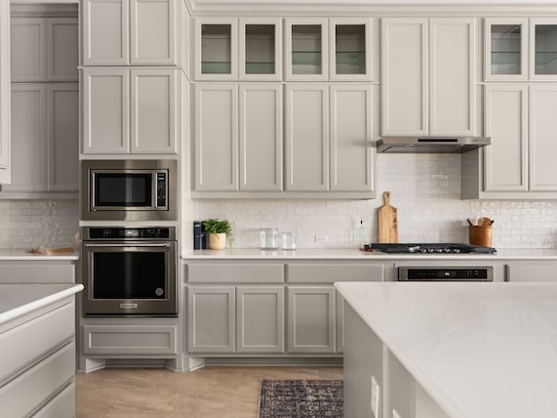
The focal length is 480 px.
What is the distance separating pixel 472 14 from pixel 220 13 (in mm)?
2179

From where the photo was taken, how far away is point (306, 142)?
4.11 meters

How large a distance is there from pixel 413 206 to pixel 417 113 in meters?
0.89

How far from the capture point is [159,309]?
3702 mm

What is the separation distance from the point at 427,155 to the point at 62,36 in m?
3.40

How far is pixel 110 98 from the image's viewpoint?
3.70 meters

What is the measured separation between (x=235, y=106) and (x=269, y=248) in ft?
4.21

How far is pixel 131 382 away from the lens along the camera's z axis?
3537 mm

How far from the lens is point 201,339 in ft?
12.4

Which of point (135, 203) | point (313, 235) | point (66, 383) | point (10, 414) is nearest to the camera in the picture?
point (10, 414)

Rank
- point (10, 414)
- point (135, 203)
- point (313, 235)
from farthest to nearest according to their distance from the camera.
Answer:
1. point (313, 235)
2. point (135, 203)
3. point (10, 414)

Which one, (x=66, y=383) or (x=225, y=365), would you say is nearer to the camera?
(x=66, y=383)

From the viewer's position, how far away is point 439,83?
13.6ft

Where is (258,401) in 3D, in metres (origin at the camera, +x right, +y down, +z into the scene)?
(-0.13, 1.30, 3.20)

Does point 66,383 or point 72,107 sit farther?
point 72,107

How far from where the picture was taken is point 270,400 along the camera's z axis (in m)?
3.20

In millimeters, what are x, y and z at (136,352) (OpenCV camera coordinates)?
(-1111, 1114, 3695)

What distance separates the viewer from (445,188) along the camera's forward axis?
14.8 feet

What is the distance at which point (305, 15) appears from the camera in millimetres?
4127

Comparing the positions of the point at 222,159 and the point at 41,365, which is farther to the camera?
the point at 222,159

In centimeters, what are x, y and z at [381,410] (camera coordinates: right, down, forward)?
(34, 67, 159)

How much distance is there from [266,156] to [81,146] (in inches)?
58.8

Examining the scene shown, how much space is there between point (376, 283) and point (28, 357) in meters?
1.56
